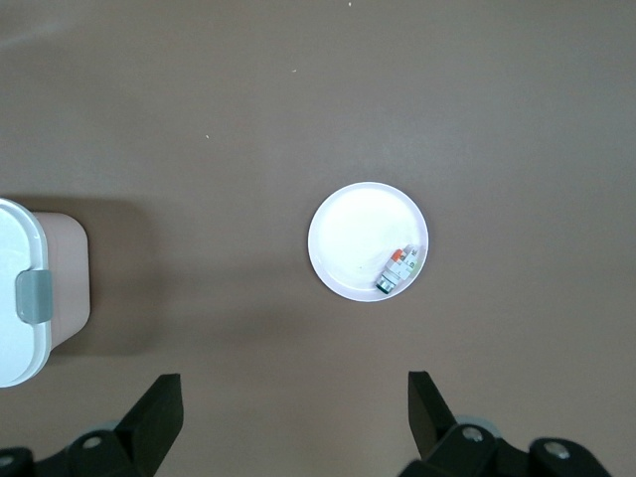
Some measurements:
the white plate at column 368, row 221 width across	7.2 inches
